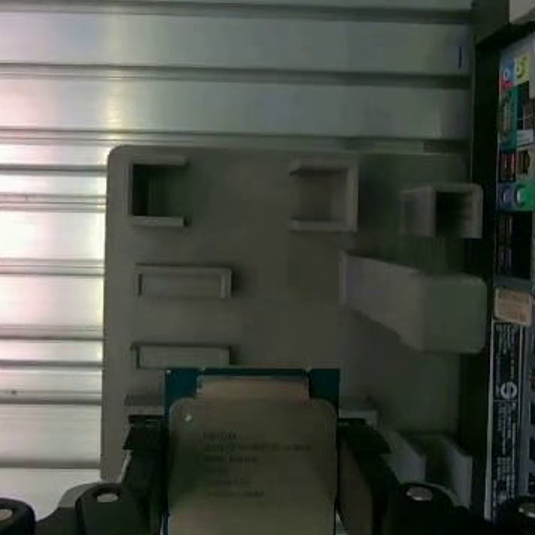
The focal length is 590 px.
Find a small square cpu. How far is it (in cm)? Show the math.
Location: (252, 432)
Opposite edges: (169, 467), (337, 468)
Apparent size = √((337 - 169)² + (468 - 467)²) = 168 px
Physical size ≈ 4.1 cm
Distance from the camera = focal length × physical size / apparent size = 590 × 4.1 / 168 = 14.4 cm
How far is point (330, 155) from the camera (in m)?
0.349
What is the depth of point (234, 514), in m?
0.143
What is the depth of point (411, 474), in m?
0.336
